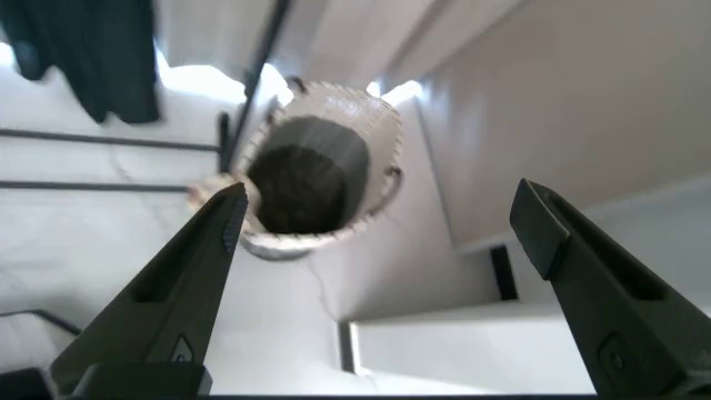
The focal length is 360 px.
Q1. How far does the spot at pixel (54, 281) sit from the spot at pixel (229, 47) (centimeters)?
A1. Approximately 83 centimeters.

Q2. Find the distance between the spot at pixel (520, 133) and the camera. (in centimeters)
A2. Approximately 132 centimeters.

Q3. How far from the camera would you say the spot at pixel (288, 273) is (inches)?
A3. Approximately 46 inches.

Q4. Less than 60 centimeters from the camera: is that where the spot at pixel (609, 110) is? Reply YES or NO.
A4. NO.

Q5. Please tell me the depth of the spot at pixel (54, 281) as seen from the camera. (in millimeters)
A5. Approximately 880 millimeters.

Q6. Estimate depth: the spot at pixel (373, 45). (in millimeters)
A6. Approximately 1238 millimeters.

